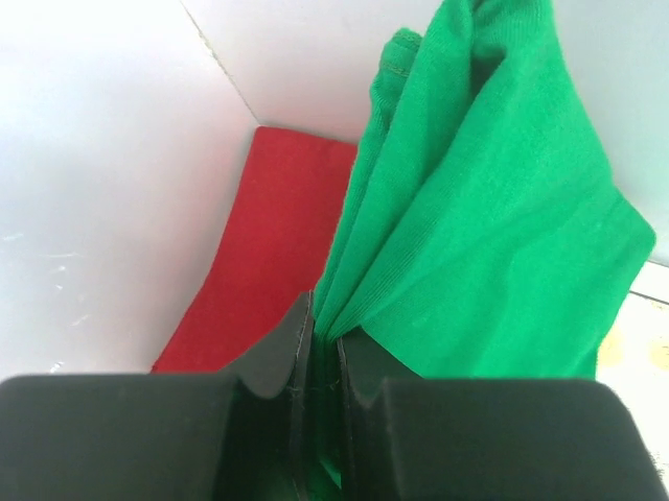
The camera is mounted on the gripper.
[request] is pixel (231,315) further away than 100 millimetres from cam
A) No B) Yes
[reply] B
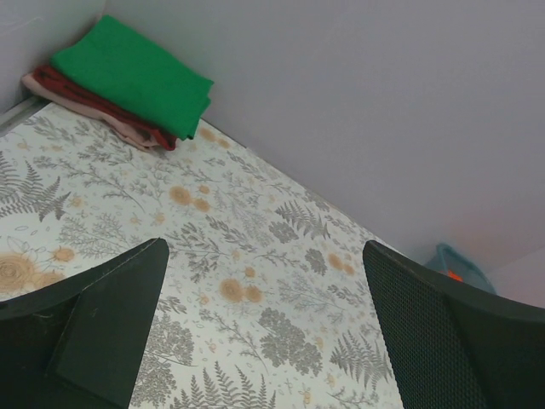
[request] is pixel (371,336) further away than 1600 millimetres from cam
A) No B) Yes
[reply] A
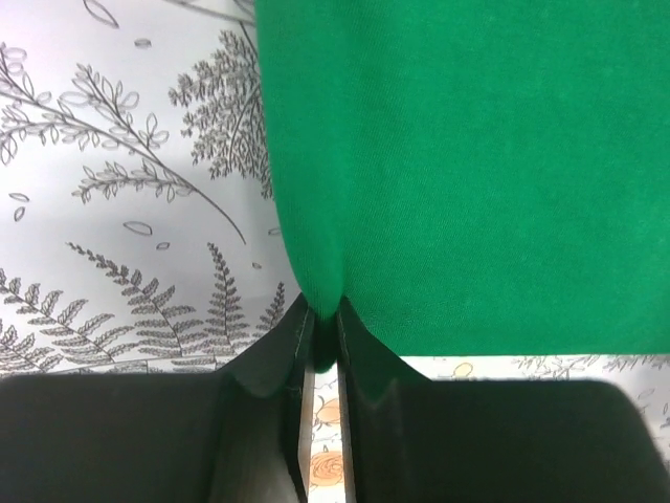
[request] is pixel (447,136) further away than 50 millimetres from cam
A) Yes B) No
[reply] A
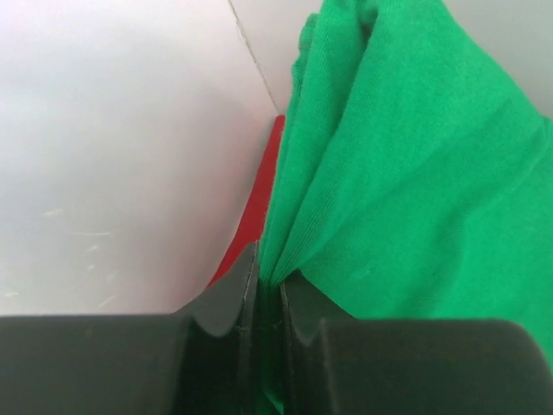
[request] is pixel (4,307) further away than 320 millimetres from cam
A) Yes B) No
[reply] B
